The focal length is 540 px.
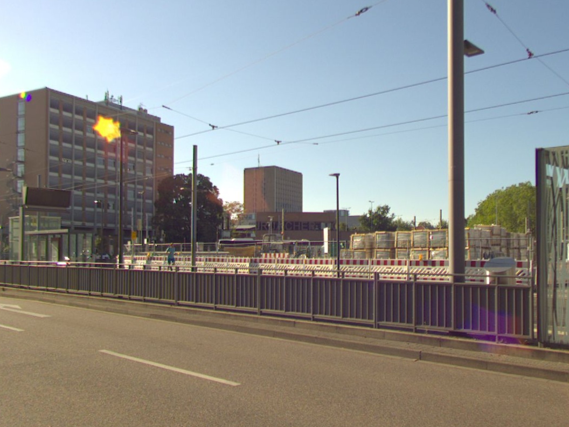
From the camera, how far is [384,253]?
26683 mm

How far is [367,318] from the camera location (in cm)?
918

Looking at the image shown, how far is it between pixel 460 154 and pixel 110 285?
10390mm

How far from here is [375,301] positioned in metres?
9.05

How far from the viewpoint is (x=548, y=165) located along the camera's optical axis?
23.8ft

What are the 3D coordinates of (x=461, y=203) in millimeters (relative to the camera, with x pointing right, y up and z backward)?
(2753, 151, -8304)

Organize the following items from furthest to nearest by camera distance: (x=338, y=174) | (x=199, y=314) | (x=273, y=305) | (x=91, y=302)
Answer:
(x=338, y=174), (x=91, y=302), (x=199, y=314), (x=273, y=305)

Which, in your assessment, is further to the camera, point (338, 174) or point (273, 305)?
point (338, 174)

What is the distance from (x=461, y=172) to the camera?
831 cm

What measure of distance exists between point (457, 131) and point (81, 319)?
8998 millimetres

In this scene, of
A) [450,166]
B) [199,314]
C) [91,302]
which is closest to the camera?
[450,166]

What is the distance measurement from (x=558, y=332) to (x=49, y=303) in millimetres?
13640

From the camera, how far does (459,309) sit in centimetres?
807

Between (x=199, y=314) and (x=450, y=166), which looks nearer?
(x=450, y=166)

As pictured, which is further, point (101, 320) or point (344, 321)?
point (101, 320)

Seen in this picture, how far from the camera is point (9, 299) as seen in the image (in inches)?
707

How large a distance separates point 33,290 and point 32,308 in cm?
484

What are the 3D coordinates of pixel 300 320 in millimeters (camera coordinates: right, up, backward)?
(315, -1989, -10181)

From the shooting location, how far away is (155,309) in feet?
43.1

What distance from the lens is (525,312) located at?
7389mm

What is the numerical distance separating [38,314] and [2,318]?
1020 mm

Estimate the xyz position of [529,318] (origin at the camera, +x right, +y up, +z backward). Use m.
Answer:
(3.41, -1.42, -7.34)

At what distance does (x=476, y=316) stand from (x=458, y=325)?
11.3 inches
